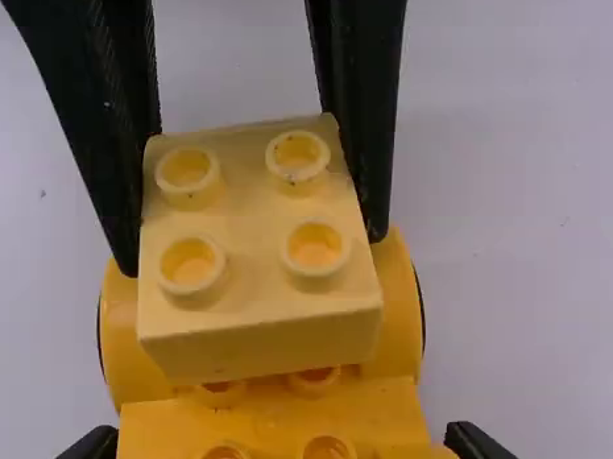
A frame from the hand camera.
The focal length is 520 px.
<question>For this image, determine the depth of the pale yellow block.</question>
<answer>Approximately 0.074 metres.</answer>
<question>What gripper opening do I need for the pale yellow block?</question>
<answer>I'd estimate 0.032 metres.</answer>
